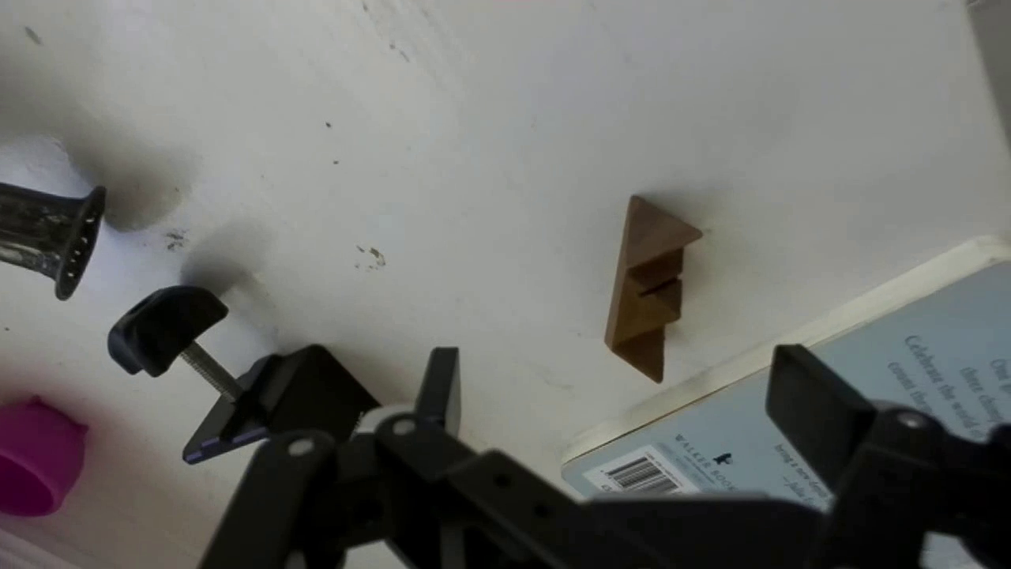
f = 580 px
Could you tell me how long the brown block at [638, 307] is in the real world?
2.0in
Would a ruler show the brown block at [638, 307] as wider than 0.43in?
yes
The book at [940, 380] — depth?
8.4in
